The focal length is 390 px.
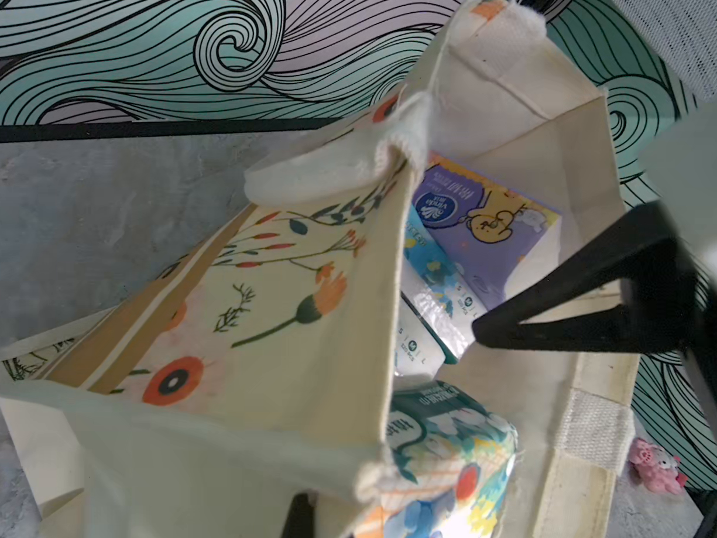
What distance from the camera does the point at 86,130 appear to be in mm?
427

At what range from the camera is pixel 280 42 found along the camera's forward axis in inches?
20.39

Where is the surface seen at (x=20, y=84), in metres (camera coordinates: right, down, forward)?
(-0.355, -0.182, 0.380)

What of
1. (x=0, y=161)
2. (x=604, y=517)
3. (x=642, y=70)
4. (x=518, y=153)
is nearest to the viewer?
(x=604, y=517)

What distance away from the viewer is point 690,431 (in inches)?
25.60

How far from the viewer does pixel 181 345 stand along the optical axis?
16.1 cm

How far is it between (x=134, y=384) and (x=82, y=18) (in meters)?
0.397

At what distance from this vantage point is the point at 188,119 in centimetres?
52.5

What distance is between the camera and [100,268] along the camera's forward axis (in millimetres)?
354

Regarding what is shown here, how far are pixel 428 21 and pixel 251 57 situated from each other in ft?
0.943

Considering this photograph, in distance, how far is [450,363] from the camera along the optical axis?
0.282 meters

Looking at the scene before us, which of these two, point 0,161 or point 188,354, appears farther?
point 0,161

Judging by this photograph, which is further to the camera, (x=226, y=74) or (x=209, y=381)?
(x=226, y=74)

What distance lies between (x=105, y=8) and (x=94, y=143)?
0.127m

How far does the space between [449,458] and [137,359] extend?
15.1 centimetres

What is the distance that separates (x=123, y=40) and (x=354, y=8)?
29.6 centimetres

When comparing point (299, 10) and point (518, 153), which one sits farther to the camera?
point (299, 10)

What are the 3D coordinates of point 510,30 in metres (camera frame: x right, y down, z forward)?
(0.091, -0.136, 0.260)

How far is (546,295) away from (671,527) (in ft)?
1.968

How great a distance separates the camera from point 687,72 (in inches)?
21.53

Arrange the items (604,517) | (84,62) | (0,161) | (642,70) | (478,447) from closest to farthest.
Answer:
(478,447), (604,517), (0,161), (84,62), (642,70)

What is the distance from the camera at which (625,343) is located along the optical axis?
0.184m

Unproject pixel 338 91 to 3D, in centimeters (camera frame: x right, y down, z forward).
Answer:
(-3.6, -26.5, 64.2)
